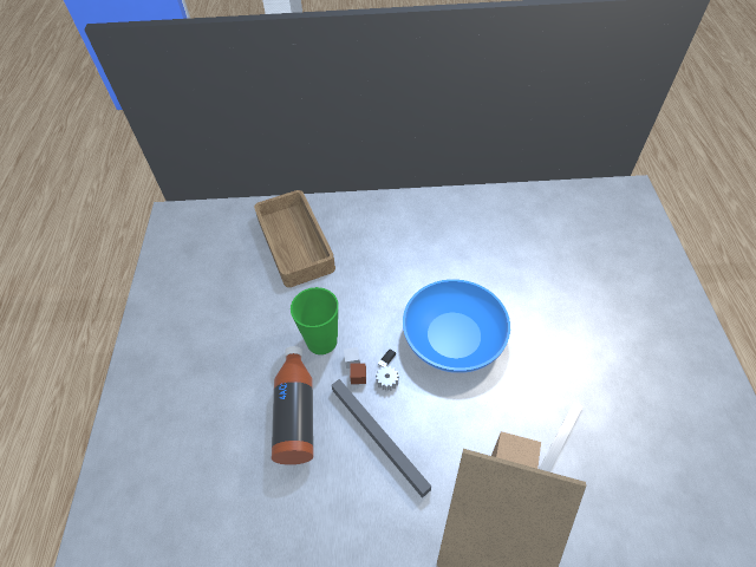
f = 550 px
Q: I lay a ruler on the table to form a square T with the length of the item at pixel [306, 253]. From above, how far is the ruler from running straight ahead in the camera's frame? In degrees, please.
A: 67
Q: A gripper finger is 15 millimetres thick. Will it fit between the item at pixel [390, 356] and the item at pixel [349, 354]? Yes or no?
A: yes
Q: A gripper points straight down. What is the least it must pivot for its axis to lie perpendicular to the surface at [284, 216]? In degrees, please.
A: 1
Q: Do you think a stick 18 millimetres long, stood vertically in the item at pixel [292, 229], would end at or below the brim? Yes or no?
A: yes
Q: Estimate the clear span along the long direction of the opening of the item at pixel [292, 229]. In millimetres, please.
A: 196
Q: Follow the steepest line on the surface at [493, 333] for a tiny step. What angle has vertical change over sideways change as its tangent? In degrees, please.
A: 33
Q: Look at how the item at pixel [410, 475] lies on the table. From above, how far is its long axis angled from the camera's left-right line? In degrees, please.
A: 51
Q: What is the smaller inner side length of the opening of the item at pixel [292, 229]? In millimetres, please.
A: 94
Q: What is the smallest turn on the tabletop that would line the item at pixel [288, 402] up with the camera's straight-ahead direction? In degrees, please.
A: 2
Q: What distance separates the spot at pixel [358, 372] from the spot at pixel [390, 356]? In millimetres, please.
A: 71
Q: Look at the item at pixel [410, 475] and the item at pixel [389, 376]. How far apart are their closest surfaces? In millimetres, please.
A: 47
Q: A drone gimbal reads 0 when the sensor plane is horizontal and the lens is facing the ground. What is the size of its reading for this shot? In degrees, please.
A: 36
